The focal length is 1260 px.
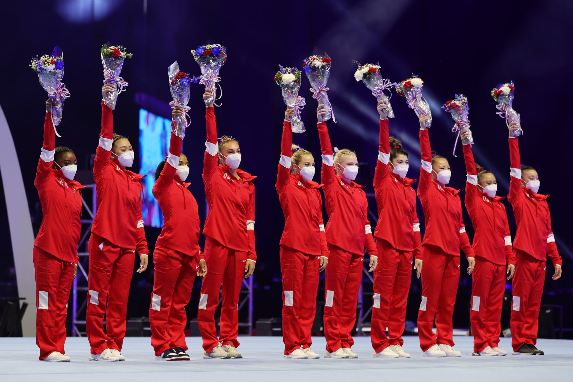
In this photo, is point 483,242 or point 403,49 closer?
point 483,242

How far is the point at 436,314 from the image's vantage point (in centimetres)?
1098

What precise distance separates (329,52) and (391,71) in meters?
1.25

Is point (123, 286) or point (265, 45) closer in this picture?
point (123, 286)

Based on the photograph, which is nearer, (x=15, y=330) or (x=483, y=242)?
(x=483, y=242)

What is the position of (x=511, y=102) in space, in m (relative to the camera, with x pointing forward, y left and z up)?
(12.02, -2.15, 0.85)

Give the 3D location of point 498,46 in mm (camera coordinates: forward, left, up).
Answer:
(22797, -3844, 2613)

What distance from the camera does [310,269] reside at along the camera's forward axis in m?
9.87

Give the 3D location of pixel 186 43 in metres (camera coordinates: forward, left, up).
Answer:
(21.83, 1.74, 2.56)

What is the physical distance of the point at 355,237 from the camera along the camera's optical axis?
10.2 meters

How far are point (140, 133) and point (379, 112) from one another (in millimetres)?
9616

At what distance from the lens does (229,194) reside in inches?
376

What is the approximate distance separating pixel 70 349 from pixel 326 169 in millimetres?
2805

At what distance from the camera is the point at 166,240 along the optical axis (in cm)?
902

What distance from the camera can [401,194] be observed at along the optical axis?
10.7 metres

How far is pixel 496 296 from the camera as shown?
11414mm

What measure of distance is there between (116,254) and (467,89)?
1541 centimetres

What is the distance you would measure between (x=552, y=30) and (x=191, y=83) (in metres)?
6.62

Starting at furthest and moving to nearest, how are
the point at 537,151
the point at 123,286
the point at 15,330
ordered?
the point at 537,151 > the point at 15,330 > the point at 123,286

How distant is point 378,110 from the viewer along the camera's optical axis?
1055 centimetres

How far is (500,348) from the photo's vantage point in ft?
37.8

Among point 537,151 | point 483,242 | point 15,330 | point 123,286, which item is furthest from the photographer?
point 537,151

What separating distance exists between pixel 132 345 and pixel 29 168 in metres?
6.35
